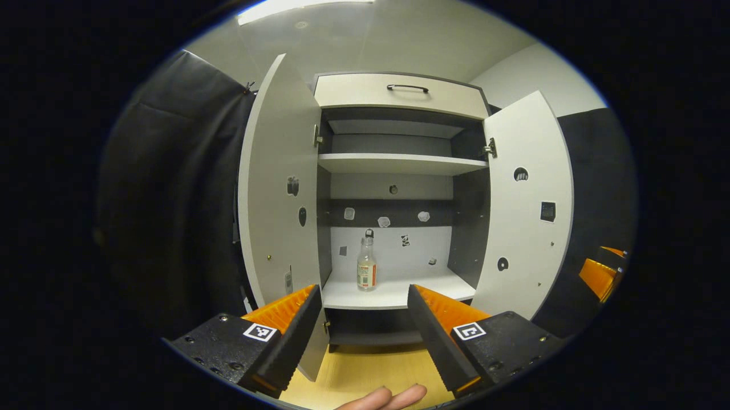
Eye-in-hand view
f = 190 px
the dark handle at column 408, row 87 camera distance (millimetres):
378
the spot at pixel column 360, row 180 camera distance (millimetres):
680
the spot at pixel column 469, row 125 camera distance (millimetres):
440
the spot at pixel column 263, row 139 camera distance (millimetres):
177
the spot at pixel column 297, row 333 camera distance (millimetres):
80
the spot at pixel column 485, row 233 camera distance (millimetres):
427
